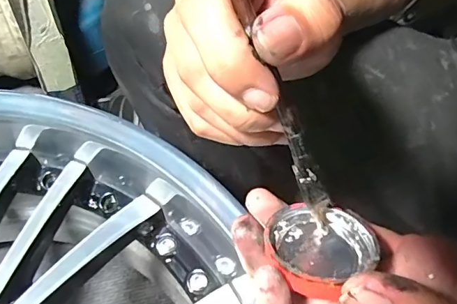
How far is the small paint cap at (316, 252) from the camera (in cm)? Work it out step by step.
Edge pixels: (266, 251), (382, 251)
True size ≈ 4.9 cm
Apparent size = 382 - 266 = 116 px
Focal length ≈ 420 px
Depth = focal length · true size / apparent size = 420 · 4.9 / 116 = 17.7 cm
